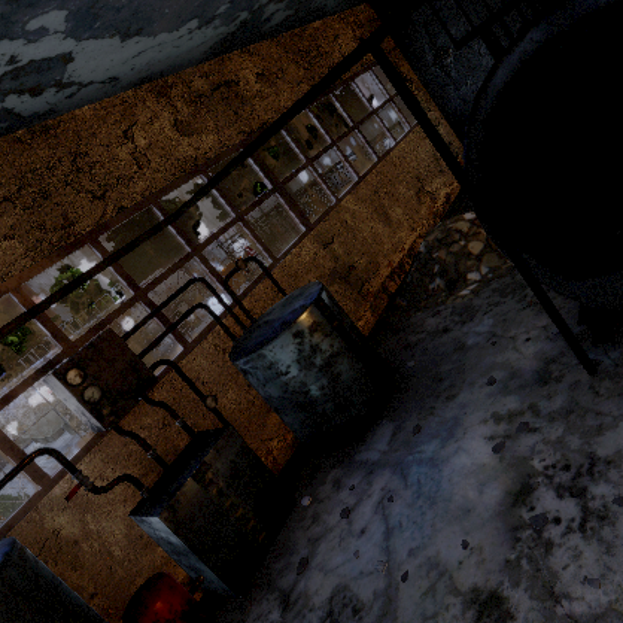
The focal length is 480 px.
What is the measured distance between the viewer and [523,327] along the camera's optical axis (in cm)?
714

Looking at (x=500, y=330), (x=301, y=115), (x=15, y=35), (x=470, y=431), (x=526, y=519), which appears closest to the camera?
(x=526, y=519)

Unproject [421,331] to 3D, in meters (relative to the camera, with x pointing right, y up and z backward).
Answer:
(2.17, -0.35, -9.31)

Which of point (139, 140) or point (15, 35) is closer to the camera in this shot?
point (15, 35)

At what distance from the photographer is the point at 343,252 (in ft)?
36.6

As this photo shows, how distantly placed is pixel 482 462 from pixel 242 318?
491 cm

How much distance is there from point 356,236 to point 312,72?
4.75 metres

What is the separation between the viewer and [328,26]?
521 inches

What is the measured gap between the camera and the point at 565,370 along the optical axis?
5870 millimetres

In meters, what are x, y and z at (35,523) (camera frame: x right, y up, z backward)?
(-3.33, -2.52, -6.49)

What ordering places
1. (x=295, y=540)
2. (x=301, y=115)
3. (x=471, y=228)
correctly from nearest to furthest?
1. (x=295, y=540)
2. (x=471, y=228)
3. (x=301, y=115)

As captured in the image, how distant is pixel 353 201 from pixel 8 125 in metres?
7.38

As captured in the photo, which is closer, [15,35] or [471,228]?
[15,35]

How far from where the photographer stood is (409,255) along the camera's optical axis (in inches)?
502

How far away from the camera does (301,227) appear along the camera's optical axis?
10.6m

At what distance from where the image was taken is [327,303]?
25.5ft

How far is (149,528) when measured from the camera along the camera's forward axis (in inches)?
274

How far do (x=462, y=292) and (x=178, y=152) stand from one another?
6.18 meters

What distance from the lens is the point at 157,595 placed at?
636cm

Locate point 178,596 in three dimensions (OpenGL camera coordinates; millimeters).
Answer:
(-1587, -3421, -6501)

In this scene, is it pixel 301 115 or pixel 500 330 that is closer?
pixel 500 330

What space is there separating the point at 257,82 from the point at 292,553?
9476 millimetres

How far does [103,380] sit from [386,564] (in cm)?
429
